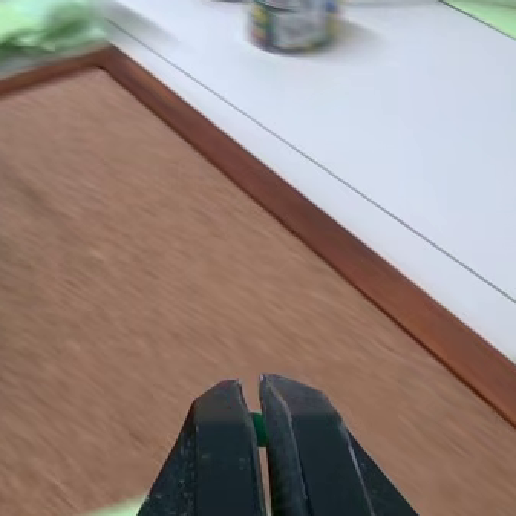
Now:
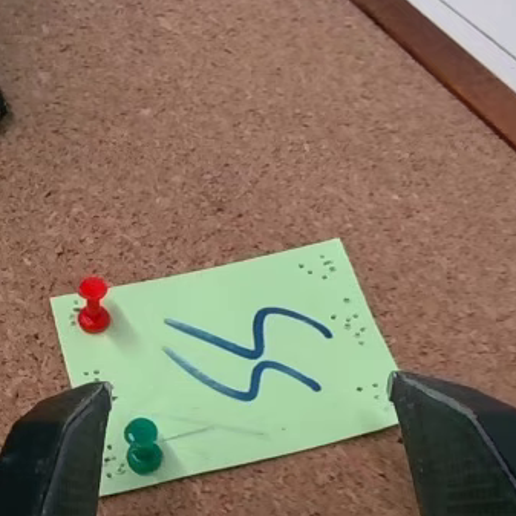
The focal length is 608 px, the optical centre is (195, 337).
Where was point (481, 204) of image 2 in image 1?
[389, 406]
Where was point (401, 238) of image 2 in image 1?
hidden
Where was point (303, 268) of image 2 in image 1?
hidden
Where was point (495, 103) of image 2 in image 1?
[399, 298]
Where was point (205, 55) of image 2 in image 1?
[131, 281]
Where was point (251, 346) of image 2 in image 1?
out of view
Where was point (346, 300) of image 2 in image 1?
out of view
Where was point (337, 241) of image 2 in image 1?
hidden
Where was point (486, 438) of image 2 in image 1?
on the gripper
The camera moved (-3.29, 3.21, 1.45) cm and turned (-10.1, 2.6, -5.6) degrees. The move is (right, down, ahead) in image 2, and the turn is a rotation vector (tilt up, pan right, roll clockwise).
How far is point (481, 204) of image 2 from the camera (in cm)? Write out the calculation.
Match in image 1: (389, 406)
Lens distortion: small
With the camera's turn undone = (389, 406) rotated by (10.1, -2.6, 5.6) degrees = (355, 315)
Parallax in x = 355 - 481 = -126 px
Pixels from centre = 355 - 195 = 160 px
Depth = (focal length * move right - pixels from centre * move ahead) / parallax = (608 * (-3.29) - 160 * 1.45) / (-126) = (-2000.32 - 232) / (-126) = -2232.32 / (-126) = 17.7 cm
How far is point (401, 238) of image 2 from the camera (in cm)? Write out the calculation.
Match in image 1: hidden, so can't triangulate
Depth ~ 16.6 cm
